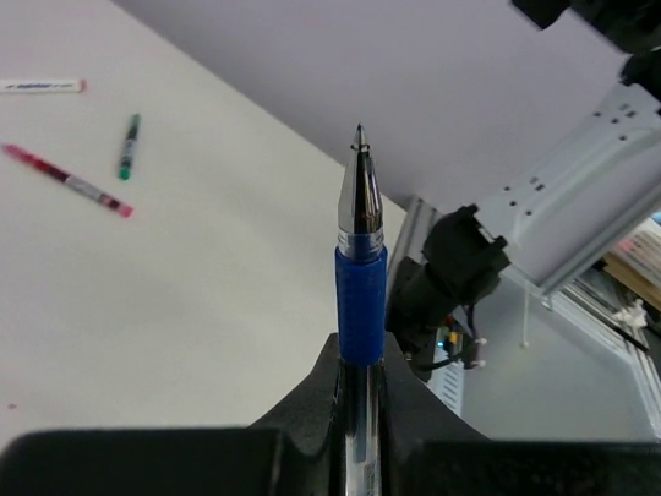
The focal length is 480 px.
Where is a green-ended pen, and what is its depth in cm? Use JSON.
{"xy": [127, 159], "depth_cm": 48.5}
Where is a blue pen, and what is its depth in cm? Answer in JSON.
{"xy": [361, 254], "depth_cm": 9.6}
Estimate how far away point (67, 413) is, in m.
0.31
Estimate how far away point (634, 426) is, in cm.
73.6
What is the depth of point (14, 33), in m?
0.53
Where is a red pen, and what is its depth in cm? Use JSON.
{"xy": [72, 183], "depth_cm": 42.8}
